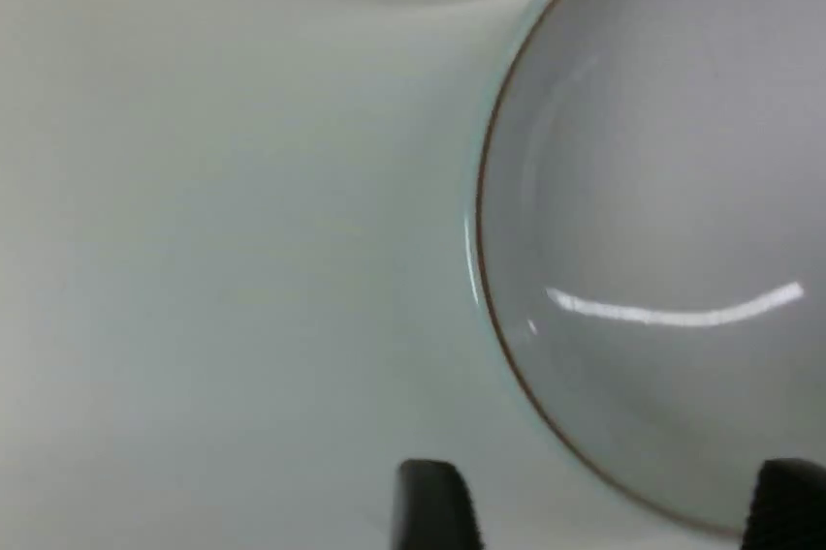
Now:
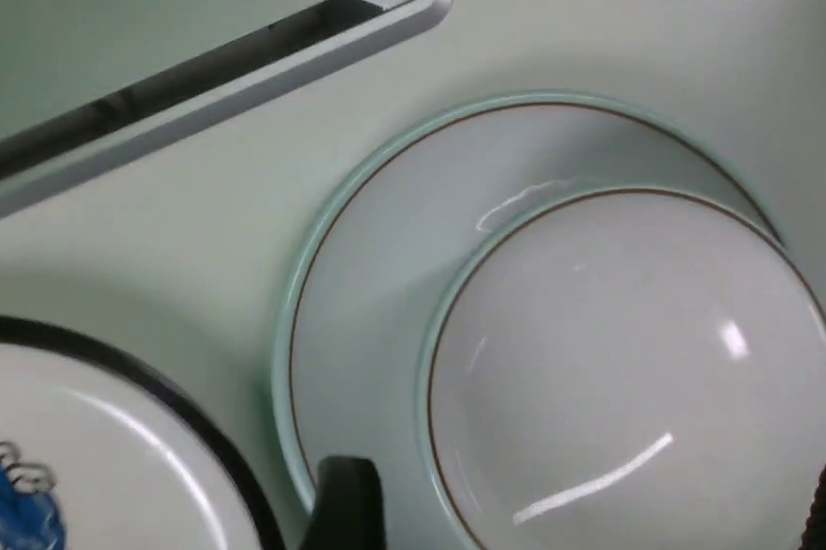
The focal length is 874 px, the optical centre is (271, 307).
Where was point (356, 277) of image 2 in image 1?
out of view
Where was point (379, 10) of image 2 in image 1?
out of view
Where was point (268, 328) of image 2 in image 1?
out of view
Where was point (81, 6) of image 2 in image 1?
out of view
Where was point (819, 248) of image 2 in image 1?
out of view
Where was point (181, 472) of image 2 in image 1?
out of view
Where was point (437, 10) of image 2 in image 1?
out of view
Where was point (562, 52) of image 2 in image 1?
out of view
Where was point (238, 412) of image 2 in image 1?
out of view
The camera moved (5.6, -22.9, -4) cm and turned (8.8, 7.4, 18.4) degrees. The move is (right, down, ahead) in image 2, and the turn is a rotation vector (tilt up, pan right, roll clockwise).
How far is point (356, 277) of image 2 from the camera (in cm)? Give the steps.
Same point in image 1: out of view, so can't triangulate
Depth ≈ 27.1 cm
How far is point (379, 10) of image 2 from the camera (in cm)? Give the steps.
Same point in image 1: out of view, so can't triangulate
Depth ≈ 29.0 cm
